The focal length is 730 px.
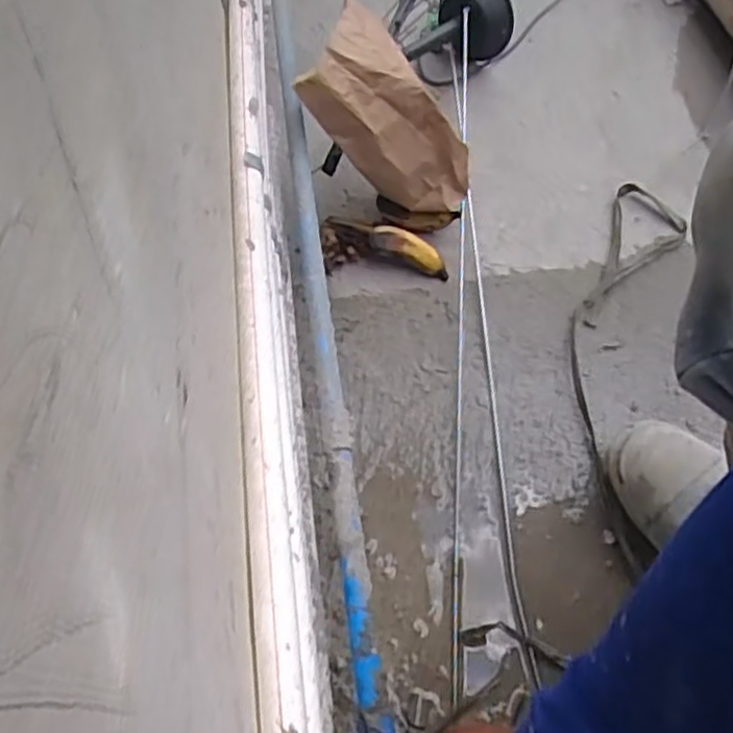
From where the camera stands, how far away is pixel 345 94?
709 mm

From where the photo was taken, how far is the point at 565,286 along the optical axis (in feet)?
2.81

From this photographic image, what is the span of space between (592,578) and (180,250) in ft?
1.74

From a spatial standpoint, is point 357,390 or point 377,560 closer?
point 377,560

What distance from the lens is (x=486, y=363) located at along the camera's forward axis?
0.81m

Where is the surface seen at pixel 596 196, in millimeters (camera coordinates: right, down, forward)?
(291, -216, 926)

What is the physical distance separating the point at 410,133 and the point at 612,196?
0.31 metres

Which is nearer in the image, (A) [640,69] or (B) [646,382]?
(B) [646,382]

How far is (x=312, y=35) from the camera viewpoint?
1031 mm

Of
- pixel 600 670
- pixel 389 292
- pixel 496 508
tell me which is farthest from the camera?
pixel 389 292

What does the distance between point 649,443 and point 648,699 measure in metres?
0.32

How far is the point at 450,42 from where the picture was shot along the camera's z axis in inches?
39.04

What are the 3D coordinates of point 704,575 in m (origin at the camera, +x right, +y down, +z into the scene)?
(0.162, 0.099, 0.370)

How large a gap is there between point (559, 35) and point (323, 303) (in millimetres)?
677

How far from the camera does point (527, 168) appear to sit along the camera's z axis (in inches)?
37.09

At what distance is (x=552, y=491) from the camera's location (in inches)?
29.16

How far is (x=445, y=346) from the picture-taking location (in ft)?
2.69

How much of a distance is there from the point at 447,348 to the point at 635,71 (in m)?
0.55

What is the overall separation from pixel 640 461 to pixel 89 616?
60.2 cm

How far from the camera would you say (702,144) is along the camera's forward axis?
971mm

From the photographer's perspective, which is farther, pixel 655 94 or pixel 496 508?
pixel 655 94

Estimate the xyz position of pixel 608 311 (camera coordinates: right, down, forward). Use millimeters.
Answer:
(274, -64, 843)

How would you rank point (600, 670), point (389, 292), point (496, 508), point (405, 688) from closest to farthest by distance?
point (600, 670), point (405, 688), point (496, 508), point (389, 292)
